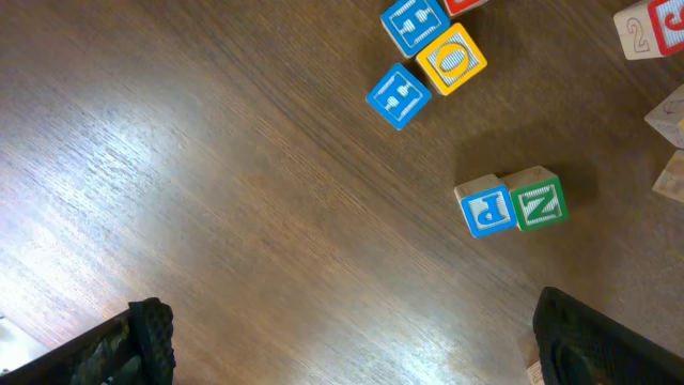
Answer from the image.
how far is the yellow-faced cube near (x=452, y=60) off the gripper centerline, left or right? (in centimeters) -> 6.5 cm to the right, roughly.
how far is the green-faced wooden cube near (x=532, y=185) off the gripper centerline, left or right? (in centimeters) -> 12.0 cm to the right, roughly.
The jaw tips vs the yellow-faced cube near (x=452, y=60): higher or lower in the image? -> The jaw tips are lower in the image.
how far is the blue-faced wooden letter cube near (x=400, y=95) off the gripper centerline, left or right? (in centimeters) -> 3.6 cm to the right, roughly.
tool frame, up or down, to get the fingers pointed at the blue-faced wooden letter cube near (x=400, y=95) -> You'd move up.
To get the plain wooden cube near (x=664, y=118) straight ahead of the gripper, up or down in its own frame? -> Move up.
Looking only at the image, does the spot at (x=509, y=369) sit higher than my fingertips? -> No.
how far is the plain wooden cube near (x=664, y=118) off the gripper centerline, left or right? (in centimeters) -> 19.3 cm to the right, roughly.
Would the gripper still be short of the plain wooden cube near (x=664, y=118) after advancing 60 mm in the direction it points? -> yes
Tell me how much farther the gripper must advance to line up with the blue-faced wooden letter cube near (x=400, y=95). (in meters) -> Still 0.149 m.
